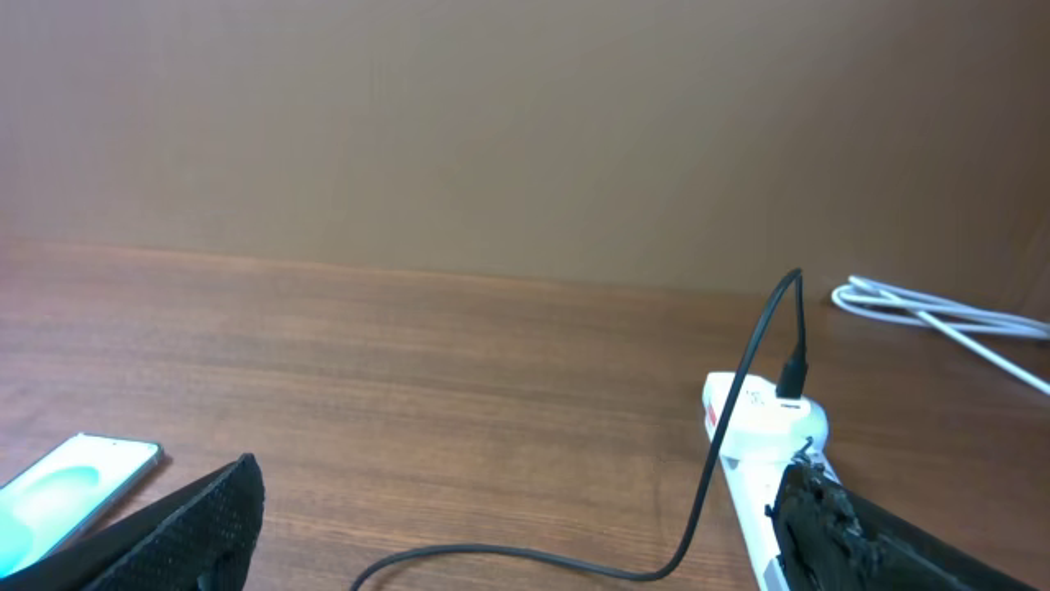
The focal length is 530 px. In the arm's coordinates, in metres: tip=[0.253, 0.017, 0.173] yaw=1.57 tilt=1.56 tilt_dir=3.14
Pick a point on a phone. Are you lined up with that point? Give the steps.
Phone: at (66, 494)
Spot straight below the gripper: below the picture
Gap right in the picture ≈ -0.257 m
Gap up in the picture ≈ 0.156 m
Picture right, in the arm's axes = (cos(yaw), sin(yaw)) = (cos(1.57), sin(1.57)) = (0.001, 1.000)
Picture up, in the arm's axes = (-sin(yaw), cos(yaw)) = (-1.000, 0.001)
Move = gap right * picture right + gap up * picture up = -0.257 * (0.001, 1.000) + 0.156 * (-1.000, 0.001) = (-0.156, -0.257) m
New position = tip + move = (0.253, 0.017) + (-0.156, -0.257) = (0.097, -0.240) m
Distance to move = sqrt((-0.156)^2 + (-0.257)^2) = 0.301 m
Lined up (within 0.02 m)? 0.301 >= 0.02, so no
